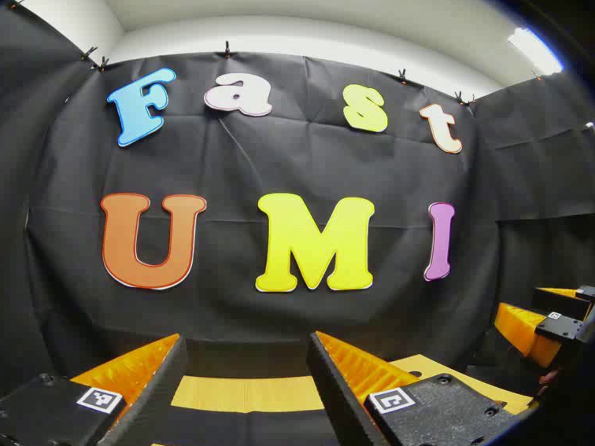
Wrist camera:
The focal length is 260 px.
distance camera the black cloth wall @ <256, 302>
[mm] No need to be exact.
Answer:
652 mm
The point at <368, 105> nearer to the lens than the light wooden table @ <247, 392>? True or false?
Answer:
False
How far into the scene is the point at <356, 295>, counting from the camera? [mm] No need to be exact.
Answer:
717 mm
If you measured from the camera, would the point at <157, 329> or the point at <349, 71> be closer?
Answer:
The point at <157, 329>
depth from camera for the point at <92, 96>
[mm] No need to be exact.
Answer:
586 mm
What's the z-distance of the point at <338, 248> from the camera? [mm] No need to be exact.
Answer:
715 mm
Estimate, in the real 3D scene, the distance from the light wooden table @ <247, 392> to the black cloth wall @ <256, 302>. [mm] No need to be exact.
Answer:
300 mm
